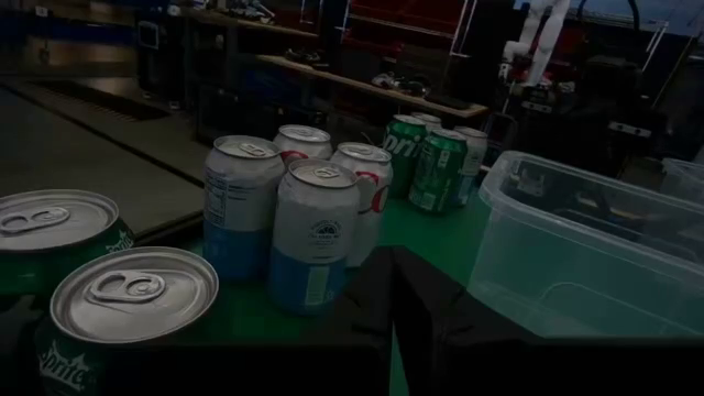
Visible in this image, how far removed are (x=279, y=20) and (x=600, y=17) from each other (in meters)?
3.15

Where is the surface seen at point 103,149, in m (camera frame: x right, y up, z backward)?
(-1.796, 0.380, -2.523)

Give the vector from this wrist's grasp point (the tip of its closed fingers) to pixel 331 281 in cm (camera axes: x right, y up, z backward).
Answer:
(-3.0, -4.7, -19.0)

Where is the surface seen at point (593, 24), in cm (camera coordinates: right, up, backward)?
(223.6, 166.2, -329.9)

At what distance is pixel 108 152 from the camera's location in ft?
8.22

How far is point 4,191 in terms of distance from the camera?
185.4cm

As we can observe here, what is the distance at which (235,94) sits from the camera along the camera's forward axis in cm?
282.3

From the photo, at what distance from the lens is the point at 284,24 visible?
3.81 m

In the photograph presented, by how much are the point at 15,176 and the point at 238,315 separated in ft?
8.23

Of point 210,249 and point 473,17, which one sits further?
point 473,17

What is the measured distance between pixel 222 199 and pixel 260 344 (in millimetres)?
289

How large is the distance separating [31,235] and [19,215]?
0.049 ft

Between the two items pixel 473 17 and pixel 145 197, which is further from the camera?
pixel 473 17

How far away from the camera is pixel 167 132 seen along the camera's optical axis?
120.09 inches

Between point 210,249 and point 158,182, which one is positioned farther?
point 158,182

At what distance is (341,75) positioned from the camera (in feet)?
9.61

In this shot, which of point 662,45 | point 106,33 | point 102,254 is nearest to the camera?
point 102,254

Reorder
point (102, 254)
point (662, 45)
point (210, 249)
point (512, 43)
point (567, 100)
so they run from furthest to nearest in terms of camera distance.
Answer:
point (662, 45) > point (512, 43) > point (567, 100) > point (210, 249) > point (102, 254)

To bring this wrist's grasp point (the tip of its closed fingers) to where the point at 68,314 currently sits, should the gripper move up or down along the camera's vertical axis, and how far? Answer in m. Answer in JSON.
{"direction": "down", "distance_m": 0.027}

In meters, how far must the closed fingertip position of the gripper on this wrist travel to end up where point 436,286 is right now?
0.04

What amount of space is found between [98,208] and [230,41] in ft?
11.44

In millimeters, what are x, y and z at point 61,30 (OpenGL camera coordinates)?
(-3235, 1893, -3880)

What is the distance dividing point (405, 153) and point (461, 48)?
11.187 feet

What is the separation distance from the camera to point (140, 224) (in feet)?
6.00

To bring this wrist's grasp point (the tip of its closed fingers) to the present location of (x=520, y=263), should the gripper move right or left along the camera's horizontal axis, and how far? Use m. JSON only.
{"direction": "right", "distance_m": 0.095}

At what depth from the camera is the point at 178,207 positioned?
2055mm

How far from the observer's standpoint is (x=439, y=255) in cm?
45.2
